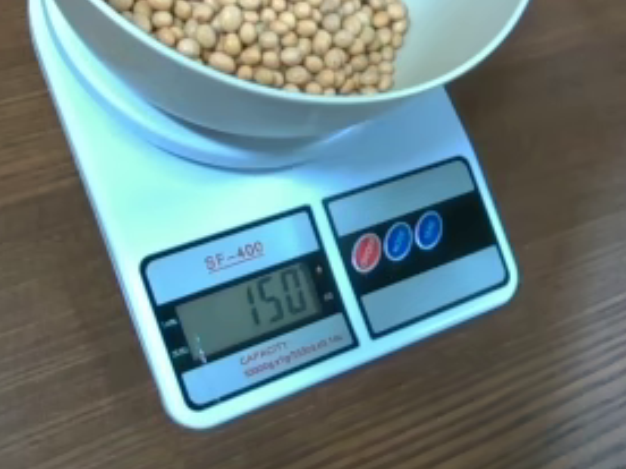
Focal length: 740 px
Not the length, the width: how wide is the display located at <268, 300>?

19 mm.

